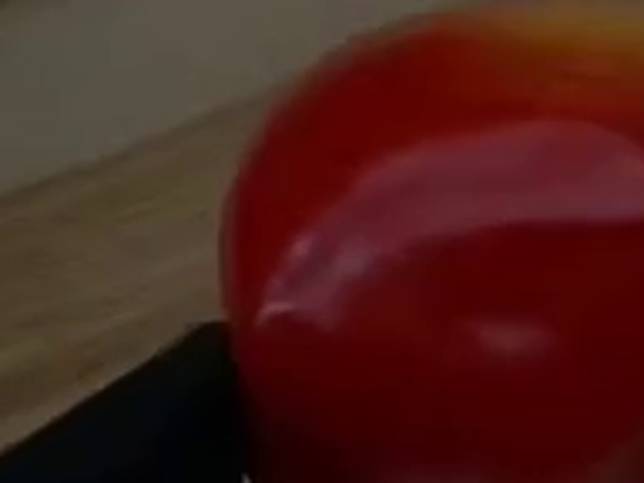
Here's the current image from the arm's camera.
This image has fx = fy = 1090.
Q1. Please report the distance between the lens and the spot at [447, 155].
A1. 3.2 in

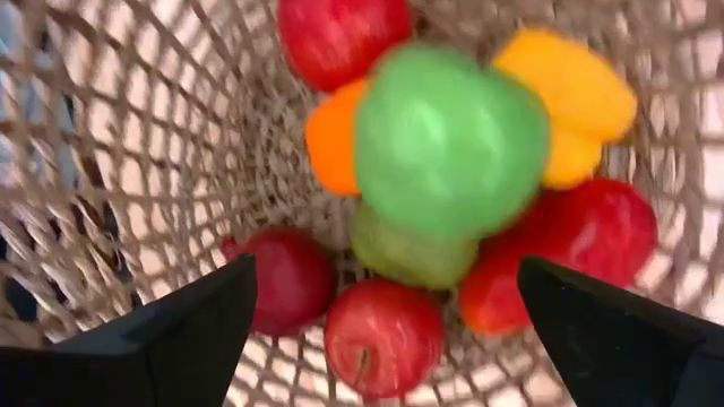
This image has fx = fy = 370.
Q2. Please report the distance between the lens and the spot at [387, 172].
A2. 5.9 in

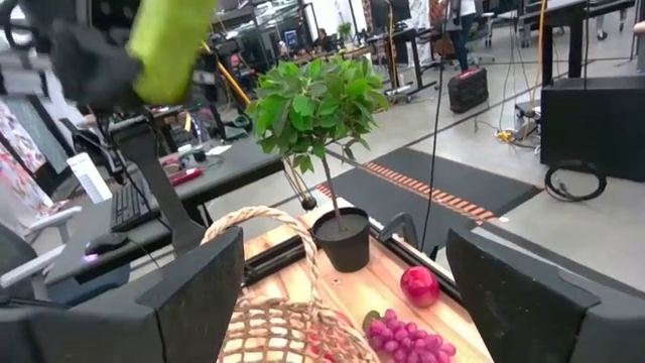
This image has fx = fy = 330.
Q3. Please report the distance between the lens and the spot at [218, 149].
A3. 50.9 in

